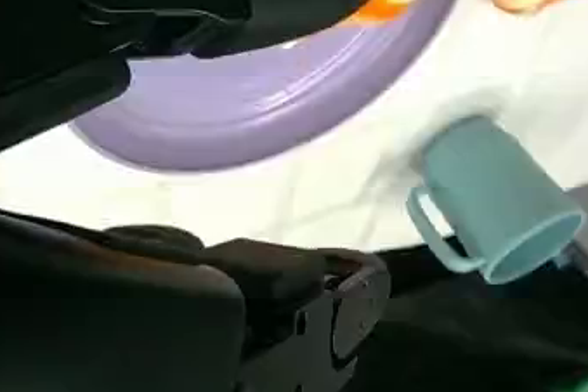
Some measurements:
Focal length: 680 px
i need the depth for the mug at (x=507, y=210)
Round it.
43cm, roughly.

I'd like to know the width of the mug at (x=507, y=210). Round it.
11cm or so.

